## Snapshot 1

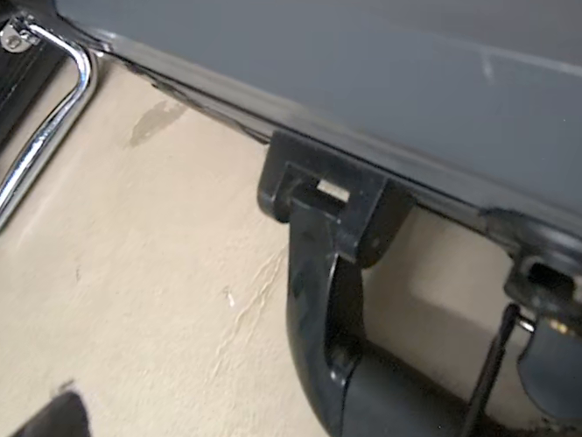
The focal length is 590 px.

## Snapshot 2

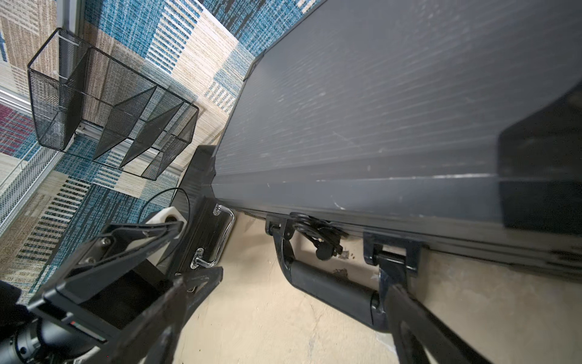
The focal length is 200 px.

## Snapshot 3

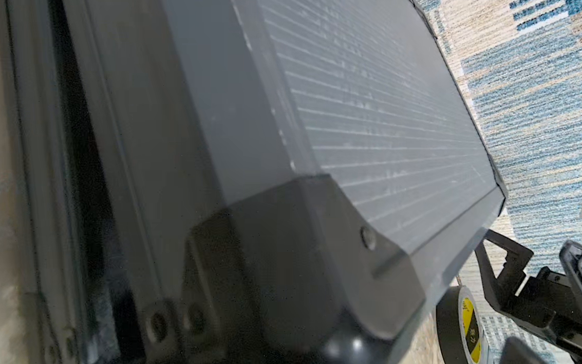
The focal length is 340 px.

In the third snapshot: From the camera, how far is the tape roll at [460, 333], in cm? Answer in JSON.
{"value_cm": 42.0}
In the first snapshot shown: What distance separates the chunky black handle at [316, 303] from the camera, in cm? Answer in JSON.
{"value_cm": 15.4}
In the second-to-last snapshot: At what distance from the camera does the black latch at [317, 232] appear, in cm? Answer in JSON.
{"value_cm": 16.4}
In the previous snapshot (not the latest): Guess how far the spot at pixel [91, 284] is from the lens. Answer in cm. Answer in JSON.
{"value_cm": 15.2}
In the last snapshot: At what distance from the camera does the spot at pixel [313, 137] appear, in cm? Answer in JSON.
{"value_cm": 8.5}
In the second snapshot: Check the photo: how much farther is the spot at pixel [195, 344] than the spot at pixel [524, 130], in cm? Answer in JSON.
{"value_cm": 26.8}
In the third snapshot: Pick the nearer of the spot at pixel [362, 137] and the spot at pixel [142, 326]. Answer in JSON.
{"value": "spot at pixel [142, 326]"}
